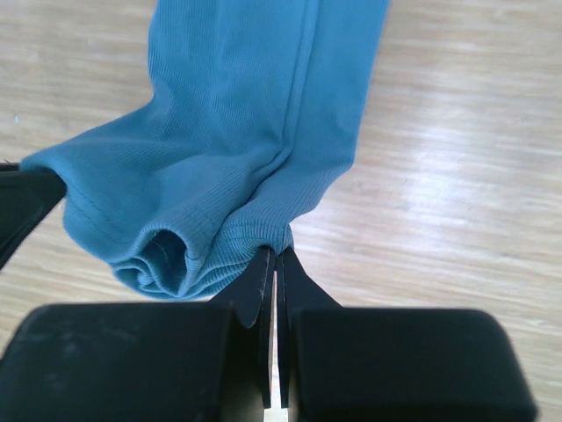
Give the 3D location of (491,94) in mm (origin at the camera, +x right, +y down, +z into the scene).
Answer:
(130, -72, 212)

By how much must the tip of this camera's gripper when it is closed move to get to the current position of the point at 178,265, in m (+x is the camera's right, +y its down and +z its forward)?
(-0.046, 0.008, 0.014)

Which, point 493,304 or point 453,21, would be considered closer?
point 453,21

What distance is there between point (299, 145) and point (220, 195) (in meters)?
0.08

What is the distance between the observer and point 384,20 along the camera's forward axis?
20.4 centimetres

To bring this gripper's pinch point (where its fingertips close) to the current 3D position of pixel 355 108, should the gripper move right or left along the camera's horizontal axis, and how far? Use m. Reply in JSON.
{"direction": "right", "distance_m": 0.050}

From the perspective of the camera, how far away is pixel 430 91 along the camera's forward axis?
0.22 meters

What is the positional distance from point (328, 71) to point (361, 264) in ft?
0.46

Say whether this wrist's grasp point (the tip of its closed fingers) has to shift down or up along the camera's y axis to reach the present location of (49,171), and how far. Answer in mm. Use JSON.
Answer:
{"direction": "up", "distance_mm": 35}

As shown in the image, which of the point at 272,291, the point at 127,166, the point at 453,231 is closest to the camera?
the point at 272,291

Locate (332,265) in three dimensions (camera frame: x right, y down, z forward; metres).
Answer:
(0.039, 0.043, 0.269)

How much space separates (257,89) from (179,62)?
55 mm

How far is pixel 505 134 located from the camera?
21.7 centimetres

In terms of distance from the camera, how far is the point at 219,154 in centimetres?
22.8

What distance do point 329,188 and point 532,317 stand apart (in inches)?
7.13

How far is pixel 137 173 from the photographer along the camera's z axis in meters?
0.19

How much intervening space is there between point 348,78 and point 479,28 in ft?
0.26

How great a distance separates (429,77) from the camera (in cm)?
21.4

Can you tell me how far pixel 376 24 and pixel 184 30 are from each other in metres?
0.12

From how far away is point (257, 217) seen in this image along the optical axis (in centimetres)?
14.2

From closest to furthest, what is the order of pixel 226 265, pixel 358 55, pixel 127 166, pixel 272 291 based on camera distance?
pixel 272 291 → pixel 226 265 → pixel 127 166 → pixel 358 55

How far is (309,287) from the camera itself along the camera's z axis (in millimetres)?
96

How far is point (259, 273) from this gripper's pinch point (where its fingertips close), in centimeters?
4.2

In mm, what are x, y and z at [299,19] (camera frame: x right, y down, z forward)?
(10, -116, 207)

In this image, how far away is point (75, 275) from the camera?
316 millimetres

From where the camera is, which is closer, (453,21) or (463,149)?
(453,21)

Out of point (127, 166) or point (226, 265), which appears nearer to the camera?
point (226, 265)
